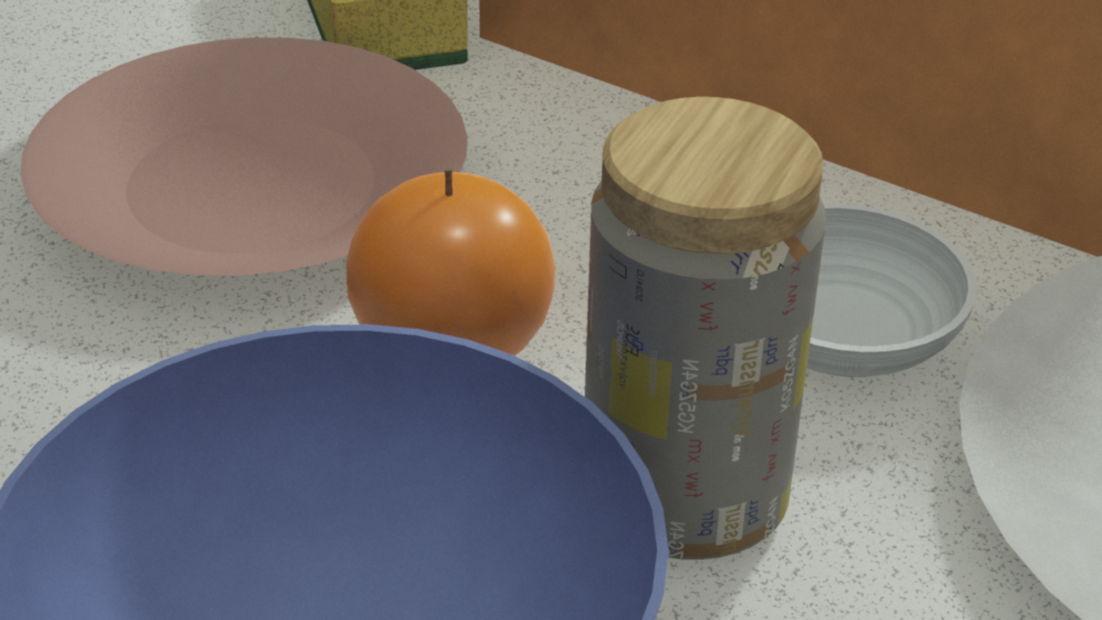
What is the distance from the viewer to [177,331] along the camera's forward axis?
651 mm

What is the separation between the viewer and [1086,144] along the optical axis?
0.674 m

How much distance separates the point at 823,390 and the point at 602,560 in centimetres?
14.9

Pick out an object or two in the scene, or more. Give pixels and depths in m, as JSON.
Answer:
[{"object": "jar", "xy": [706, 309], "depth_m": 0.496}]

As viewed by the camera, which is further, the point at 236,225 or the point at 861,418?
the point at 236,225

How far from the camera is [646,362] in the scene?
514 mm

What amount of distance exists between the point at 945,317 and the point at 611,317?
177 millimetres

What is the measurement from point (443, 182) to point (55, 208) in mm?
164

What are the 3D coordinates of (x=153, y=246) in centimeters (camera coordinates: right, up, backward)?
(-14.9, 2.4, -67.7)

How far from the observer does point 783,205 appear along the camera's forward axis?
485 mm

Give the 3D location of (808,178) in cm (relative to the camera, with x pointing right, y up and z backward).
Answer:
(7.1, 3.6, -49.3)

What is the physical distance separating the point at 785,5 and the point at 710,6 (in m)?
0.035

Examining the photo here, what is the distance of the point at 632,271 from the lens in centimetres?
49.9

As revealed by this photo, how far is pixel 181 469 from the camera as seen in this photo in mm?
541

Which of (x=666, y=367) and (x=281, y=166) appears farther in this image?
(x=281, y=166)

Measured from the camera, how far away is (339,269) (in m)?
0.682

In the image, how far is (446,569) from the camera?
21.50 inches

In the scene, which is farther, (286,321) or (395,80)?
(395,80)
